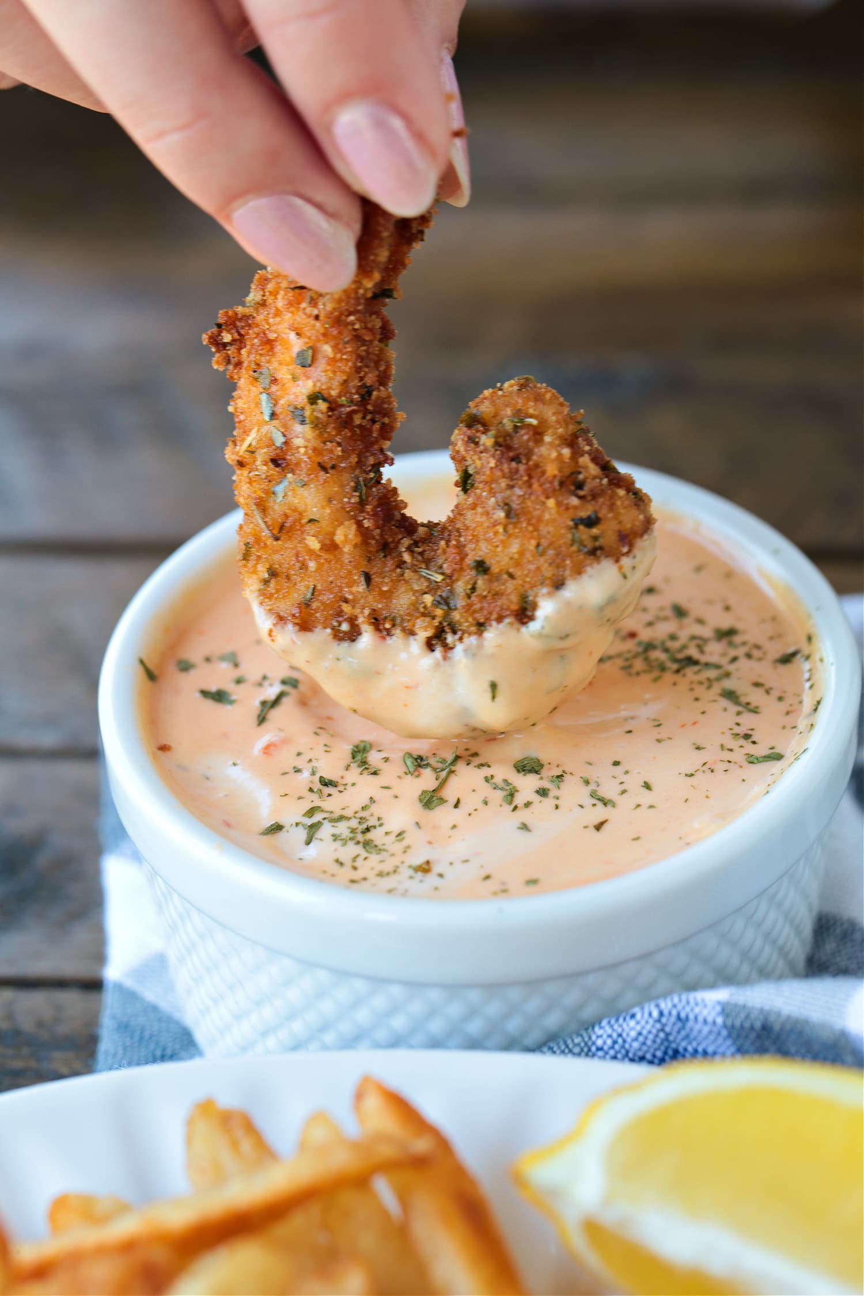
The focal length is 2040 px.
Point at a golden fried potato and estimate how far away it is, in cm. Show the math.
Position in the image: (226, 1204)
Opposite edges: (16, 1270), (428, 1142)
Size in pixels = sqrt((428 - 16)^2 + (1270 - 1142)^2) = 431 px
Actual size ≈ 3.9 cm
Depth = focal length * actual size / size in pixels = 2040 * 3.9 / 431 = 18.5 cm
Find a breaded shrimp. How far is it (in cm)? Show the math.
Position in the image: (396, 569)
Opposite edges: (247, 297), (559, 701)
Size in pixels = sqrt((559 - 247)^2 + (701 - 297)^2) = 510 px
Actual size ≈ 5.8 cm
Depth = focal length * actual size / size in pixels = 2040 * 5.8 / 510 = 23.2 cm
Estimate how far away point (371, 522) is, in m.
0.234
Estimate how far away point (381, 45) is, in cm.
19.3
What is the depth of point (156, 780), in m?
0.239
